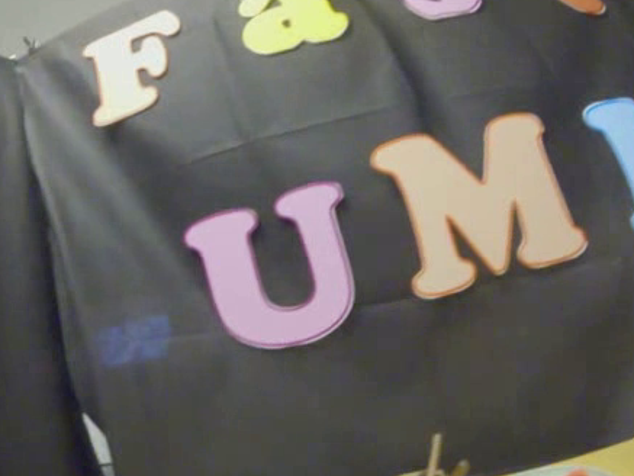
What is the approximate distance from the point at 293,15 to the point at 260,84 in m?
0.237

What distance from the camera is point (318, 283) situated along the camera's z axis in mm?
906

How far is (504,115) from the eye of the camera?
90.0 cm

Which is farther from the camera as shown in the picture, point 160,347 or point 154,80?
point 154,80

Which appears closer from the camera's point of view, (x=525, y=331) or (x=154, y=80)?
(x=525, y=331)

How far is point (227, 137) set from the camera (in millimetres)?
986

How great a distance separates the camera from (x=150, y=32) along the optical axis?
3.529ft

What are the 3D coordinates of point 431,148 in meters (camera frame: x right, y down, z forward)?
(0.233, -0.204, 0.912)

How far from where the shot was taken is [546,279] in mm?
838

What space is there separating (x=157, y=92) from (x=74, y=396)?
32.71 inches

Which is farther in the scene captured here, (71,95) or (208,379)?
(71,95)

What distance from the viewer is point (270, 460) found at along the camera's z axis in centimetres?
85.0

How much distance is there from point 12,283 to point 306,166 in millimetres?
666

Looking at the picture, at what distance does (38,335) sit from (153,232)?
0.355 meters

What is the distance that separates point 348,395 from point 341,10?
94.6 cm

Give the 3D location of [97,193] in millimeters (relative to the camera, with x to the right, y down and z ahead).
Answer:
(-493, -133, 1019)

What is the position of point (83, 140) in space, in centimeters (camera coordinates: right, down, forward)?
(-53.6, -29.5, 103.7)

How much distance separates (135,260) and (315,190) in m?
0.424

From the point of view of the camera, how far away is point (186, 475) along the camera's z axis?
0.856 metres

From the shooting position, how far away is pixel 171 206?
38.52 inches

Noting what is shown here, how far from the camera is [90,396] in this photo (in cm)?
90.3
